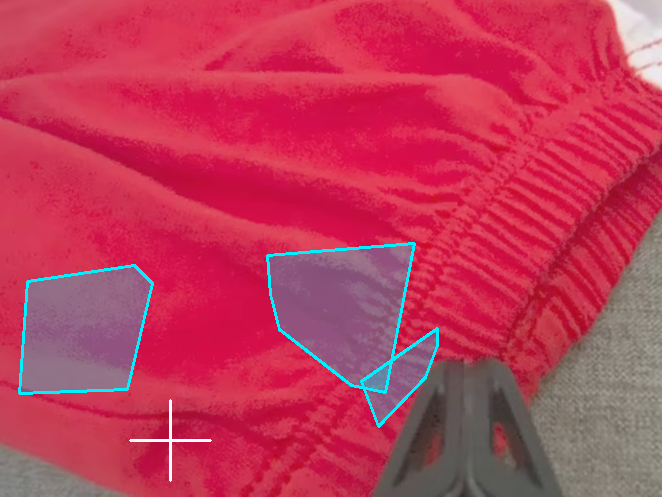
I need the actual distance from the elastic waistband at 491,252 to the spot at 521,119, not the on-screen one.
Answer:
1.2in
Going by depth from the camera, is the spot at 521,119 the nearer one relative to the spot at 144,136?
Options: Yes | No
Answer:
Yes
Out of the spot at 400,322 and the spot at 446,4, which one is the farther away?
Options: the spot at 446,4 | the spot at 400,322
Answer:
the spot at 446,4
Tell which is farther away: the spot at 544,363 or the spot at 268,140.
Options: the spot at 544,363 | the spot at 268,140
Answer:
the spot at 268,140
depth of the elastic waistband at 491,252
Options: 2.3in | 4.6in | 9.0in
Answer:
4.6in
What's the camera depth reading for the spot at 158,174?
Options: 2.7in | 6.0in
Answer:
6.0in
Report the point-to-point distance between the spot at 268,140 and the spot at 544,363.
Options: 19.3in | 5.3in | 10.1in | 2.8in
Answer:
2.8in
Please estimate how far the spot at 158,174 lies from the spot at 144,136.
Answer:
0.4in
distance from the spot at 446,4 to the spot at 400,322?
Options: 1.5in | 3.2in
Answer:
3.2in
